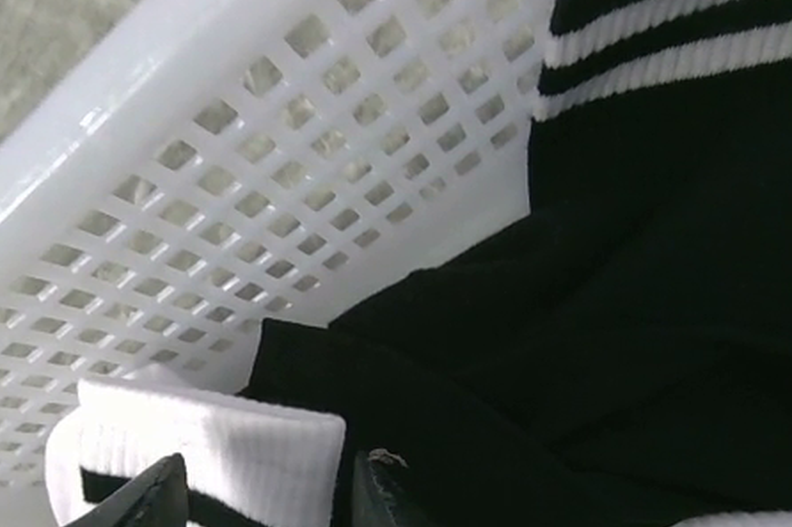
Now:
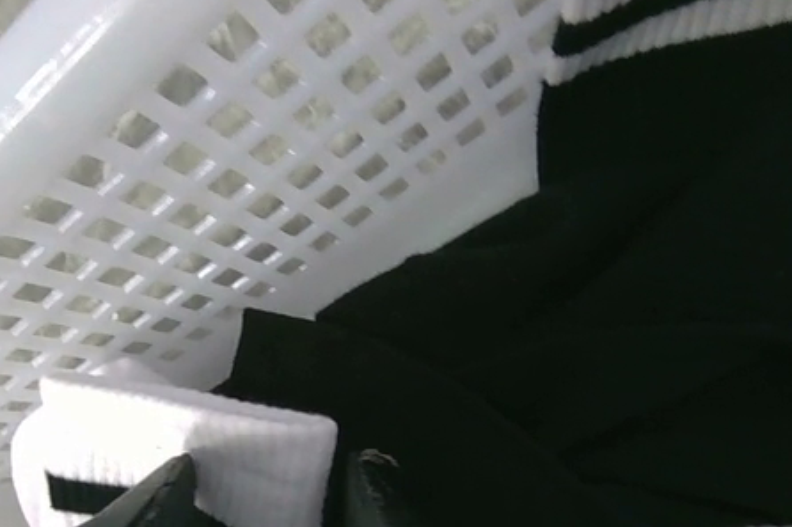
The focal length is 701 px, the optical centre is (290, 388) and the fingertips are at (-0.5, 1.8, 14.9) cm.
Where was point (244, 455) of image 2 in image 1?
[260, 449]
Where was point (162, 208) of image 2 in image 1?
[194, 224]
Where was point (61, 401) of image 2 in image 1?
[96, 401]
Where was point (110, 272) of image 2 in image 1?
[146, 282]
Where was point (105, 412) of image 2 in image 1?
[136, 411]
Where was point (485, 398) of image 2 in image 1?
[481, 396]
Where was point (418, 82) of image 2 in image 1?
[420, 118]
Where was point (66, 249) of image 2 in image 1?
[110, 259]
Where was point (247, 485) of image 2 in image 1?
[262, 476]
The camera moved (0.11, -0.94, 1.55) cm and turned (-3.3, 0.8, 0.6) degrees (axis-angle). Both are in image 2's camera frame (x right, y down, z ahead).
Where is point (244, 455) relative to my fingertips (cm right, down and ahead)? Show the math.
In image 1: (260, 449)
Lens distortion: small
Without the rotation = (260, 449) rotated by (3.3, -0.8, -0.6) degrees = (251, 409)
Disparity in y = 409 - 455 = -46 px
Pixels from centre = 409 - 388 = 21 px
Depth = (focal length * move down - pixels from centre * move ahead) / disparity = (701 * (-0.94) - 21 * 1.55) / (-46) = (-658.94 - 32.55) / (-46) = -691.49 / (-46) = 15.0 cm
Right of the camera = (x - centre x) * depth / focal length = (244 - 290) * 15.0 / 701 = -1.0 cm
Down from the camera = (y - centre y) * depth / focal length = (455 - 388) * 15.0 / 701 = 1.4 cm
Offset = (right, down, depth) - fingertips = (-1.0, 1.4, 15.0) - (-0.5, 1.8, 14.9) = (-0.5, -0.4, 0.1) cm
Would closing now pinch that exact spot? yes
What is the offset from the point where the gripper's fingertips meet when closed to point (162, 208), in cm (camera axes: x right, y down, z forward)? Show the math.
In image 1: (194, 224)
Lens distortion: small
Without the rotation = (194, 224) rotated by (3.3, -0.8, -0.6) degrees = (180, 181)
Disparity in y = 181 - 208 = -27 px
Pixels from centre = 181 - 388 = -207 px
Depth = (focal length * move down - pixels from centre * move ahead) / disparity = (701 * (-0.94) - (-207) * 1.55) / (-27) = (-658.94 - (-320.85)) / (-27) = -338.09 / (-27) = 12.5 cm
Right of the camera = (x - centre x) * depth / focal length = (162 - 290) * 12.5 / 701 = -2.3 cm
Down from the camera = (y - centre y) * depth / focal length = (208 - 388) * 12.5 / 701 = -3.2 cm
Offset = (right, down, depth) - fingertips = (-2.3, -3.2, 12.5) - (-0.5, 1.8, 14.9) = (-1.8, -5.0, -2.4) cm
Would closing now pinch that exact spot? no
